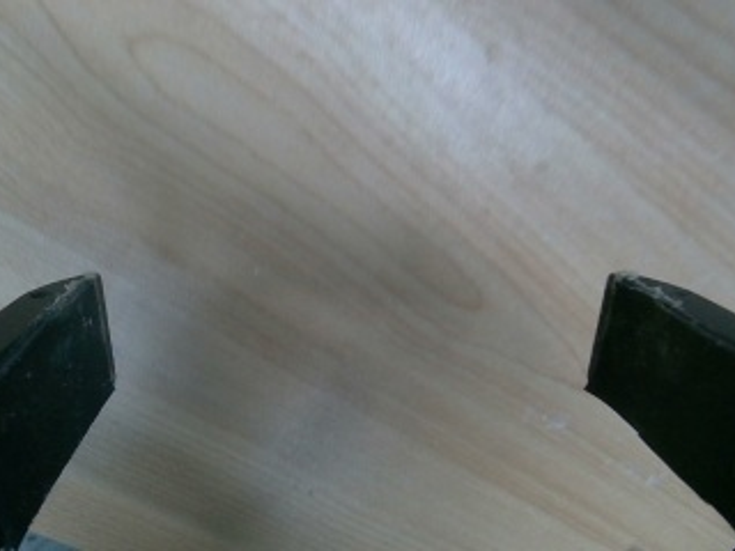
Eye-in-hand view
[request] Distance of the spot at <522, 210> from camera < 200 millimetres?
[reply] yes
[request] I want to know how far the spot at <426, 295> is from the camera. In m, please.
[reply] about 0.134 metres
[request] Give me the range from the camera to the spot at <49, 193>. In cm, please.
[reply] about 10.5 centimetres
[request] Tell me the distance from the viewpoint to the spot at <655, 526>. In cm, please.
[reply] about 18.3 centimetres
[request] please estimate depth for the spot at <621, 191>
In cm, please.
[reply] about 13.4 centimetres
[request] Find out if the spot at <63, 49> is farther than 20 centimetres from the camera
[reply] no
